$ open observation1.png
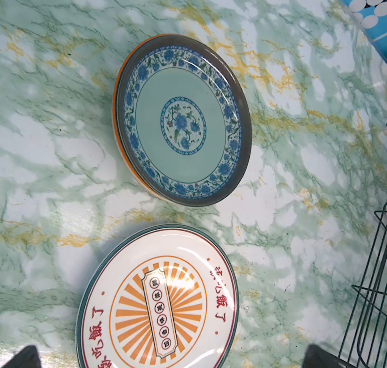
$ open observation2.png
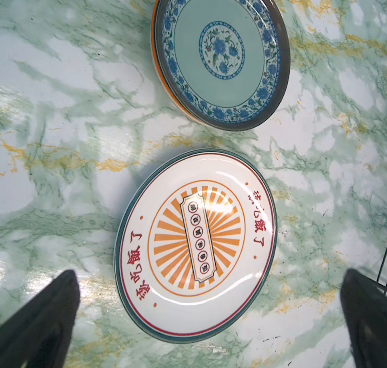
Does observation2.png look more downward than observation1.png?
yes

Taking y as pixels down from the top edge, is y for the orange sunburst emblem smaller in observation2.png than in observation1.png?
yes

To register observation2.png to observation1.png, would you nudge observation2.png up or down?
down

